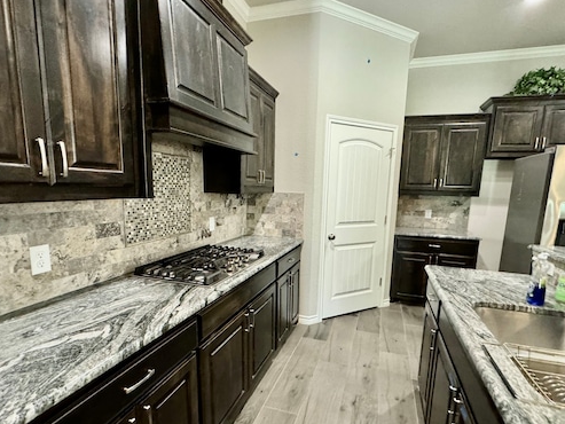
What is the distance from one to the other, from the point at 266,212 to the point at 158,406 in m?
2.28

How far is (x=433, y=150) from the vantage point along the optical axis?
385 cm

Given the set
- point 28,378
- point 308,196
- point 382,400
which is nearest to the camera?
point 28,378

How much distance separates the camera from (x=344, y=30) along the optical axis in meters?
3.11

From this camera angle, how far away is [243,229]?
10.7ft

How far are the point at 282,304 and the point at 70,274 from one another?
164cm

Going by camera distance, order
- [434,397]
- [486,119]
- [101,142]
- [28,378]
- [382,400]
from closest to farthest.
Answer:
1. [28,378]
2. [101,142]
3. [434,397]
4. [382,400]
5. [486,119]

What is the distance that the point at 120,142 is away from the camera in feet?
4.32

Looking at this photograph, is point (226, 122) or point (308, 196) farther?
point (308, 196)

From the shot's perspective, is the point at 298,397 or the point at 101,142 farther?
the point at 298,397

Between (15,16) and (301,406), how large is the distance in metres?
2.40

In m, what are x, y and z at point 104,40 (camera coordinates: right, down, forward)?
(-0.69, -0.66, 1.25)

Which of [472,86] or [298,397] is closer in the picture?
[298,397]

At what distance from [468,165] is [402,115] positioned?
44.1 inches

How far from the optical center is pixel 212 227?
8.73 ft

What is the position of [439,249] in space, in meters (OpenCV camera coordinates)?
(1.94, 0.47, 3.66)

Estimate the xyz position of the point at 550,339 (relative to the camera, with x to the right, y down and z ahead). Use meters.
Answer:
(1.26, 0.60, 1.35)

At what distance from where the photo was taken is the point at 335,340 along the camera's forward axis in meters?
2.91

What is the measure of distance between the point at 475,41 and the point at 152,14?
3701 millimetres

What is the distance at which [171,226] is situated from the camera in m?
2.14

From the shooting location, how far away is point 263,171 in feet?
9.40

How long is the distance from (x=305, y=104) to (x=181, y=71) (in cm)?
177

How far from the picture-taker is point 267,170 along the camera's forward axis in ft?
9.81
